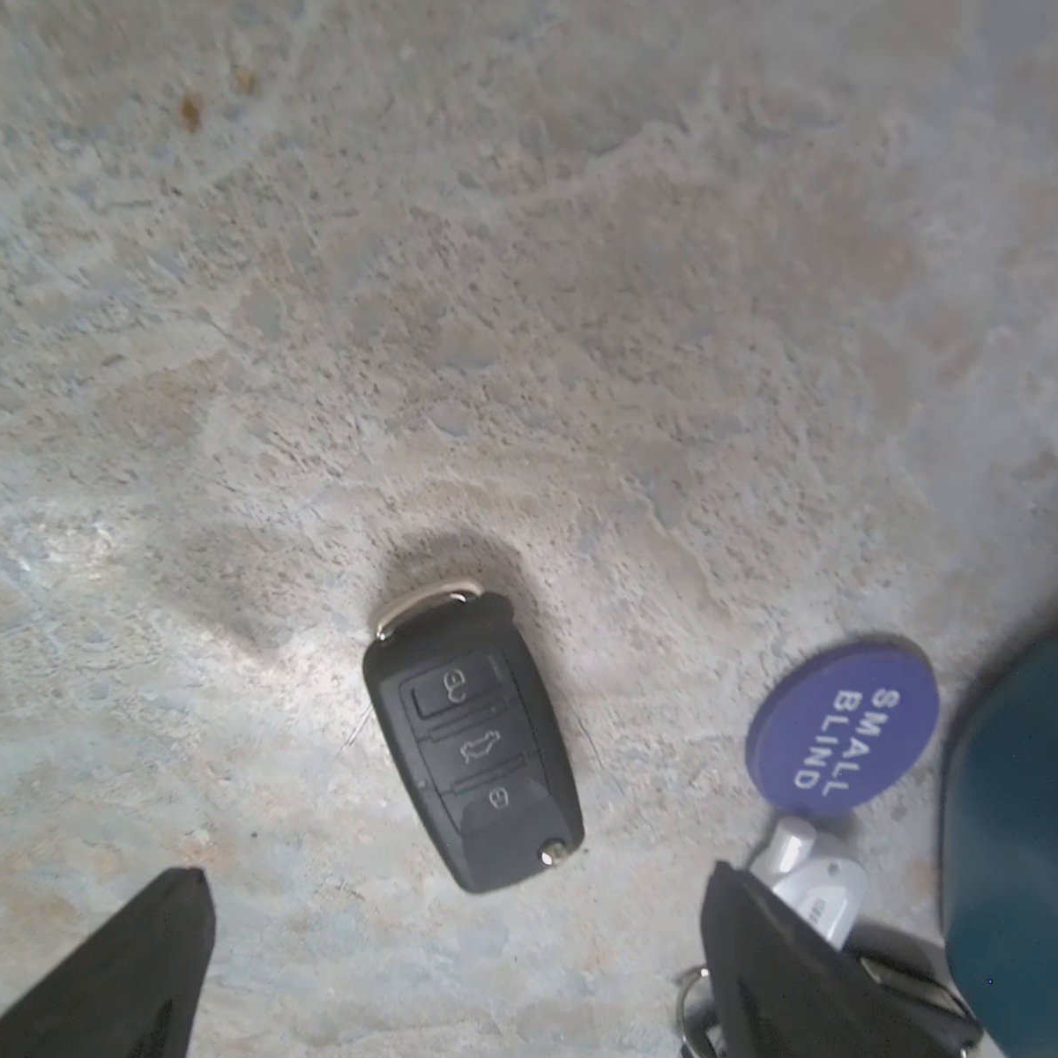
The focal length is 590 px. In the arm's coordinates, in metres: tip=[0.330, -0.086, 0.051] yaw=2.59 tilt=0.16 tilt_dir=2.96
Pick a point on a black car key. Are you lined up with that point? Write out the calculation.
Black car key: pixel (461, 703)
Going straight down, the gripper lands at: (444, 780)
Error right in the picture ≈ 0.004 m
Error up in the picture ≈ 0.016 m
Picture right, in the arm's axes = (cos(yaw), sin(yaw)) = (cos(2.59), sin(2.59)) = (-0.852, 0.524)
Picture up, in the arm's axes = (-sin(yaw), cos(yaw)) = (-0.524, -0.852)
Move = error right × picture right + error up × picture up = 0.004 × (-0.852, 0.524) + 0.016 × (-0.524, -0.852) = (-0.012, -0.012) m
New position = tip + move = (0.330, -0.086) + (-0.012, -0.012) = (0.318, -0.098) m
Distance to move = √((-0.012)² + (-0.012)²) = 0.017 m
Lined up (within 0.02 m)? 0.017 < 0.02, so yes
